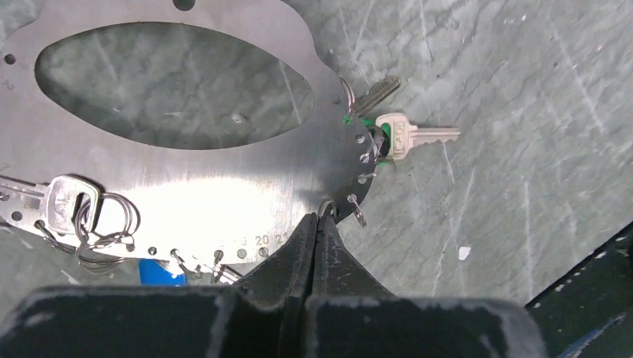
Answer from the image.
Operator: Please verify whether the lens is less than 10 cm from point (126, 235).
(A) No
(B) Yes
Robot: A
